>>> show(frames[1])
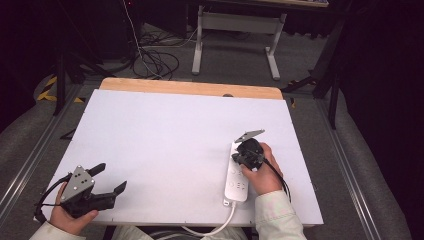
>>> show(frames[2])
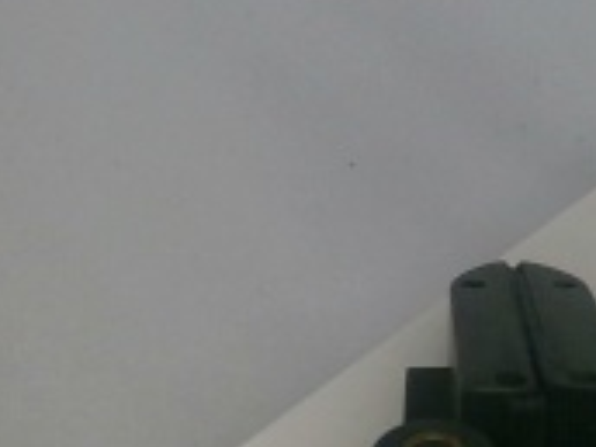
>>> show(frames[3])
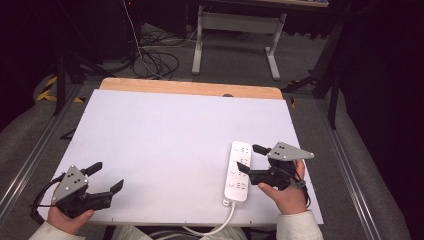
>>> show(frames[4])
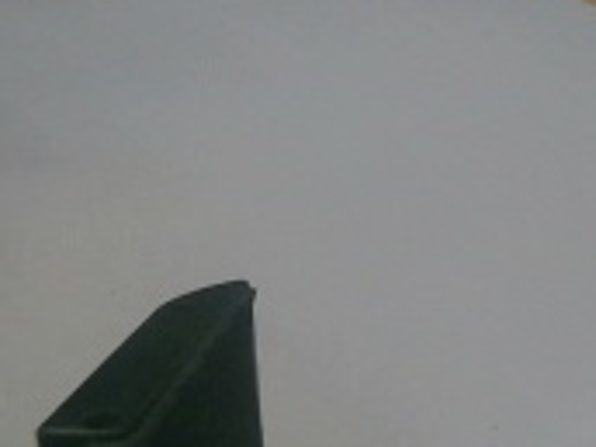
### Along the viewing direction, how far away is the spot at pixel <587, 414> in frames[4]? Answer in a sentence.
The distance between the camera and the spot at pixel <587, 414> in frames[4] comes out to 0.248 meters.

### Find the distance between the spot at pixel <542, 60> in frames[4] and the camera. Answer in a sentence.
The depth of the spot at pixel <542, 60> in frames[4] is 0.431 meters.

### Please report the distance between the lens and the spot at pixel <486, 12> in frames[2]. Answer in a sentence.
Judging by eye, the spot at pixel <486, 12> in frames[2] is 0.159 meters from the camera.

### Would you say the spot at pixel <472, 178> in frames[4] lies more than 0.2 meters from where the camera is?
yep

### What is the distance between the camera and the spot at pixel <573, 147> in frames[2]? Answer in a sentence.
The spot at pixel <573, 147> in frames[2] lies at roughly 0.145 meters from the camera.

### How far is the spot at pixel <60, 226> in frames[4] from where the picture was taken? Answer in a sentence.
The spot at pixel <60, 226> in frames[4] appears at a camera distance of 0.361 meters.

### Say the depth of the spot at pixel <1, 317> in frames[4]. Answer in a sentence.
The spot at pixel <1, 317> in frames[4] is at a depth of 0.320 meters.

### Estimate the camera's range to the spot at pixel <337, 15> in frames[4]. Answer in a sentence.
From where the picture was taken, the spot at pixel <337, 15> in frames[4] is about 0.497 meters away.

